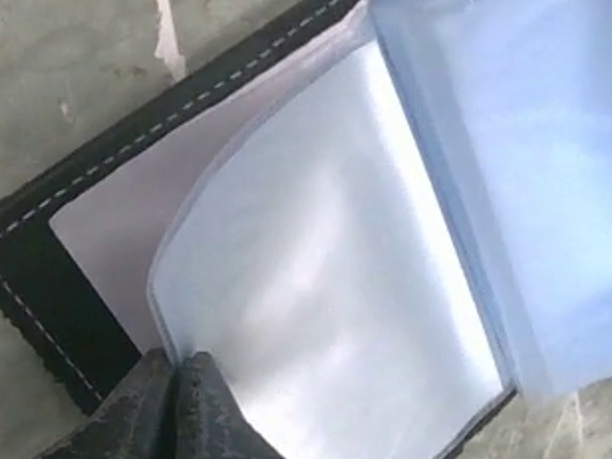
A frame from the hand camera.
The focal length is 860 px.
Prompt: Depth to the point at column 448, row 152, please.
A: 3.9 in
B: 2.5 in
C: 6.1 in
D: 9.7 in
Response: C

Prompt: How far is the point at column 436, row 152 from me, looking through this camera?
A: 6.2 in
B: 14.1 in
C: 4.1 in
D: 9.3 in
Response: A

Prompt: Say the depth of the point at column 567, row 175.
A: 20.5 in
B: 6.3 in
C: 13.8 in
D: 9.3 in
Response: B

Prompt: The point at column 157, row 271 is how far from the camera?
A: 1.2 in
B: 2.6 in
C: 0.5 in
D: 5.6 in
Response: D

